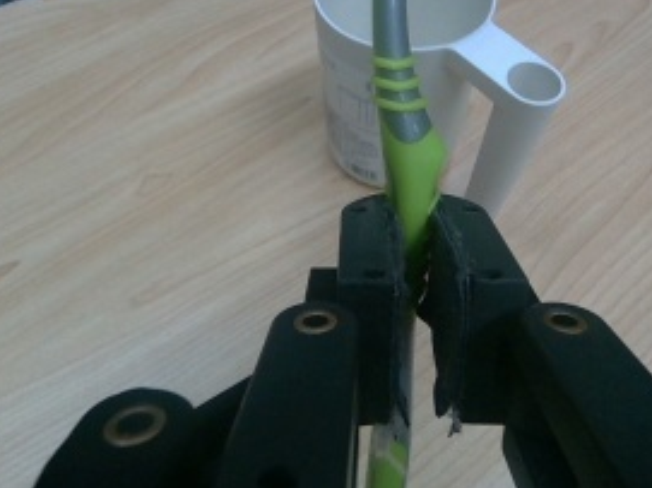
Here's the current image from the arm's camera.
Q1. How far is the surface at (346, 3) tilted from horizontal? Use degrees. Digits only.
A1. 78

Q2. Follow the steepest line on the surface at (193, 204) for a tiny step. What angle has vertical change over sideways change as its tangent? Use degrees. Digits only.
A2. 0

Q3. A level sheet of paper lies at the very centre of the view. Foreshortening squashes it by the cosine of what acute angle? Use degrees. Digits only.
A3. 29

